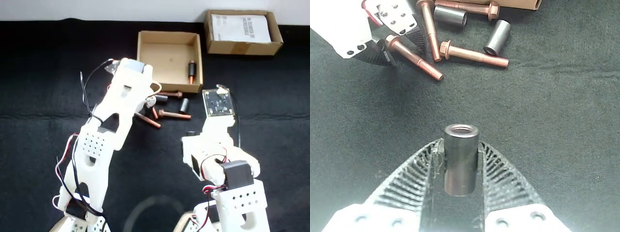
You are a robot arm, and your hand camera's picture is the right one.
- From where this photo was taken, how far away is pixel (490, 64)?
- Roughly 24.6 cm from the viewpoint.
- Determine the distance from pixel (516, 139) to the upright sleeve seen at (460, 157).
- It comes to 12.6 cm.
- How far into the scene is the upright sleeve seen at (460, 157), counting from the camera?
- Depth: 11.7 cm.
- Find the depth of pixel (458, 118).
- 24.2 cm, roughly.
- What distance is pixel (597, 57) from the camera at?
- About 23.2 cm from the camera.
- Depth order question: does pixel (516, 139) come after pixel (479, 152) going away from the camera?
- Yes.
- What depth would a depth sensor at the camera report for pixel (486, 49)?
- Approximately 23.6 cm.
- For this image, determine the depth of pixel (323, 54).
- That's 27.9 cm.
